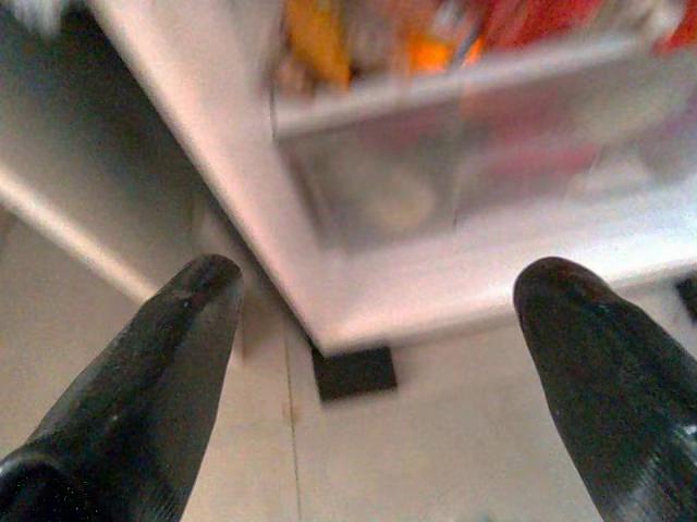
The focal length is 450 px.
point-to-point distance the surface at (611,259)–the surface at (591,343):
60.5 centimeters
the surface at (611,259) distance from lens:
59.6 centimeters
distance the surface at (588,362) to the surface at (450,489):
59.2 centimeters
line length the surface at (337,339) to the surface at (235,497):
27.4 centimeters
